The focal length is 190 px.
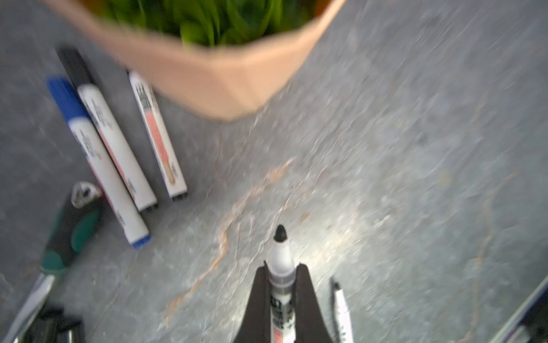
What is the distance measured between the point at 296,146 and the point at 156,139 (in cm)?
12.5

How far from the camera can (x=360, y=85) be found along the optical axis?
214 mm

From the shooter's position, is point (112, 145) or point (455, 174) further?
point (455, 174)

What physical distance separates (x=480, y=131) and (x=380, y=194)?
0.549 ft

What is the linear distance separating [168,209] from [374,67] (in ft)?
0.83

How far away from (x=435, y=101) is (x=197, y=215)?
29.5 centimetres

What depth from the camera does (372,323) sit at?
8.05 inches

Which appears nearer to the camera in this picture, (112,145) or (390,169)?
(112,145)

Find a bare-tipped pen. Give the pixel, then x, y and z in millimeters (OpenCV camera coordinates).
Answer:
(280, 252), at (1, 32, 80)

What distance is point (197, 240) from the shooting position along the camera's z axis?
0.17 metres

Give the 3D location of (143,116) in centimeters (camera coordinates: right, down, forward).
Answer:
(-11.2, -4.1, 16.1)

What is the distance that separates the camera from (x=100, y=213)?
6.14 inches

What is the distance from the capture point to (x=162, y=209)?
6.64 inches

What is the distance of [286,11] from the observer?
0.306 ft

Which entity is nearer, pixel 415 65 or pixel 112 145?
pixel 112 145

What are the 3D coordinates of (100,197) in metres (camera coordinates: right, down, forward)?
(-0.140, 0.021, 0.151)

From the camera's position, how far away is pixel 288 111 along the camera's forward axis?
195 millimetres

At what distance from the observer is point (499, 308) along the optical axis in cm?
24.1
